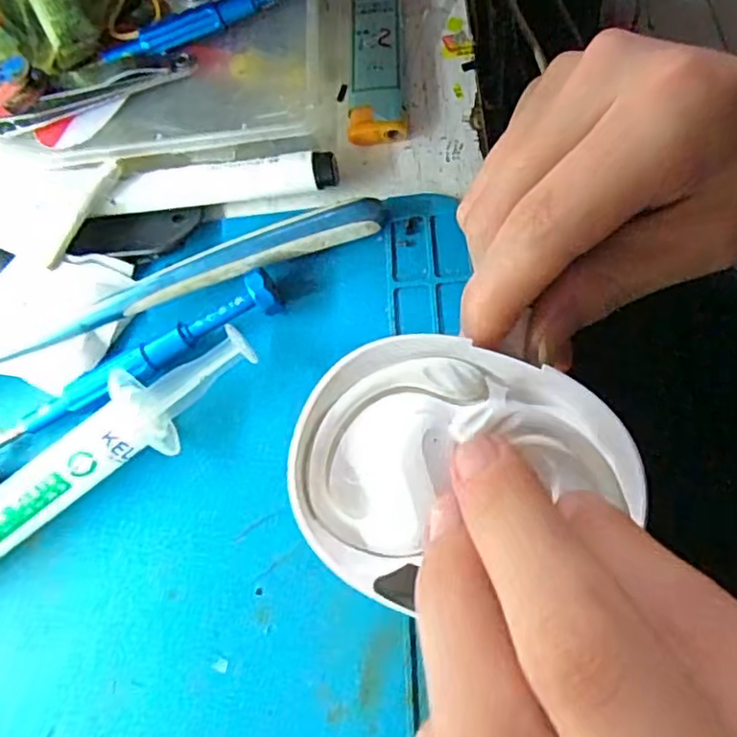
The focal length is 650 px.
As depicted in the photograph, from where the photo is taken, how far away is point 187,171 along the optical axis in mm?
245

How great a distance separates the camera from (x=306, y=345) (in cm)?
23.5

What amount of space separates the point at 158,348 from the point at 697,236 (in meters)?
0.18

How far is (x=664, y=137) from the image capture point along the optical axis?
141 mm

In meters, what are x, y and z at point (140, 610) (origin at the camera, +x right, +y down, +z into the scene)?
(-0.067, 0.071, 0.225)

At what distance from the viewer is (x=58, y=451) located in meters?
0.22

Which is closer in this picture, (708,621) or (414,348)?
(708,621)

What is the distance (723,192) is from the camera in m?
0.16

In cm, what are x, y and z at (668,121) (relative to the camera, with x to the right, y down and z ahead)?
(7.1, -5.9, 14.0)

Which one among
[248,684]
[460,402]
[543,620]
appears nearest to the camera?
[543,620]

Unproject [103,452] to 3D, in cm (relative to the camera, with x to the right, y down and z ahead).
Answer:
(-7.9, 2.3, 22.0)

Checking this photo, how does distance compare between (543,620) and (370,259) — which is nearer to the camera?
(543,620)

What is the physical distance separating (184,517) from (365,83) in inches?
6.66

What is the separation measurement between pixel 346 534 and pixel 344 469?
1.5cm

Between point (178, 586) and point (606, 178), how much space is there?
176 millimetres

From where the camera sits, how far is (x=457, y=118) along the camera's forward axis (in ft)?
0.81

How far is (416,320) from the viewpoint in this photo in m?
0.23

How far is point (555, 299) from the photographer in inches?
6.66

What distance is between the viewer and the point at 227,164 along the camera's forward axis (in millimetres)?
242

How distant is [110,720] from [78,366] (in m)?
0.11

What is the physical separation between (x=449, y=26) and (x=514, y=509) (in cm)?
22.3

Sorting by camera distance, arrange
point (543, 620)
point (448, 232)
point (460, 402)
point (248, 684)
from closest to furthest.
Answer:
point (543, 620)
point (460, 402)
point (248, 684)
point (448, 232)

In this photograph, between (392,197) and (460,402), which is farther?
(392,197)
